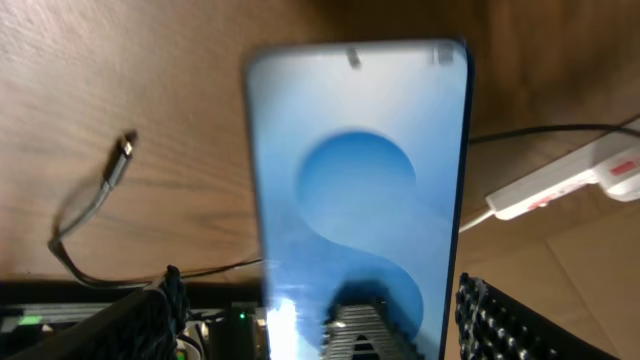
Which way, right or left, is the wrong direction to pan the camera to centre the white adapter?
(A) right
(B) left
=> (B)
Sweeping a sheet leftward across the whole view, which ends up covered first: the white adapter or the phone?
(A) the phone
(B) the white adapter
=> (B)
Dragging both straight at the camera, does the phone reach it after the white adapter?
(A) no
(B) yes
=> (A)
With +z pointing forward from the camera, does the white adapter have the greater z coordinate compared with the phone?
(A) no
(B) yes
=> (B)
